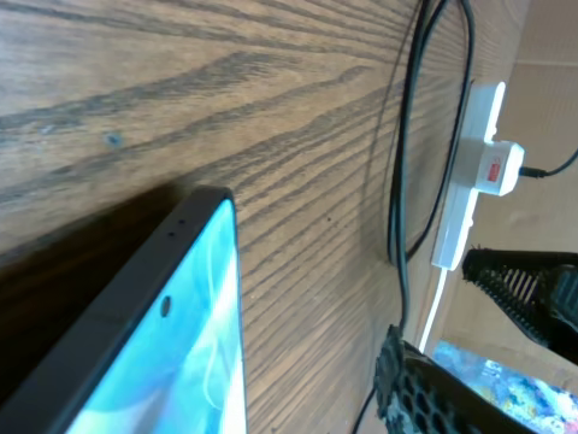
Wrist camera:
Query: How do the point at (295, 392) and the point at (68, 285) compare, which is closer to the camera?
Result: The point at (68, 285)
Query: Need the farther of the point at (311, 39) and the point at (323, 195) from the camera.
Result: The point at (323, 195)
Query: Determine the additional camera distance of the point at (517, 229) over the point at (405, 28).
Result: 57.8 cm
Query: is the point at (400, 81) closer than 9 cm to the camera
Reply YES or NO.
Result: NO
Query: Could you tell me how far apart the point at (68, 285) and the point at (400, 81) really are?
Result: 18.8 cm
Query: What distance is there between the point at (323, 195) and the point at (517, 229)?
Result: 74.3 cm
